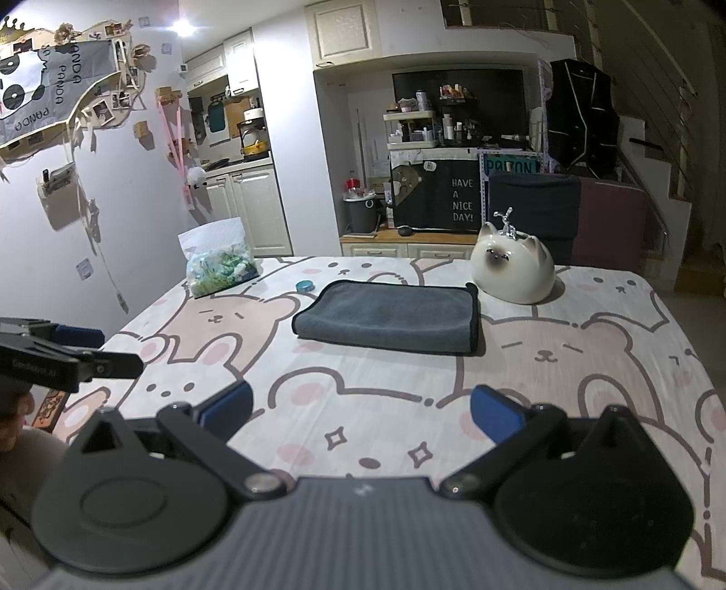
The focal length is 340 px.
Tell me which of pixel [455, 357] and pixel [272, 81] sits nearer to the lens.
Pixel [455, 357]
how far away is pixel [349, 105] from the camera in this shot
About 230.4 cm
Pixel [534, 370] and pixel [254, 423]: distance?
About 39.0 cm
Of pixel [323, 132] and pixel [534, 370], which has the smaller depth?
Pixel [534, 370]
Along the viewing direction, how far away is pixel [254, 423]?
About 41.4 cm
What depth would a depth sensor at the camera report for pixel [141, 109]?
About 87.0 cm
